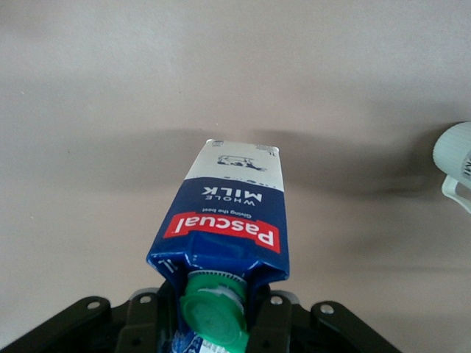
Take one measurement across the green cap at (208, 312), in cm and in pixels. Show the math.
True span: about 2.6 cm
Edges: (182, 314), (242, 310)
Span in the image = sqrt((242 - 182)^2 + (314 - 310)^2) = 60 px
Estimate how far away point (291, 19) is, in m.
0.355
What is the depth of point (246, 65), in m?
0.379
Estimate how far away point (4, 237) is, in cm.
51.3
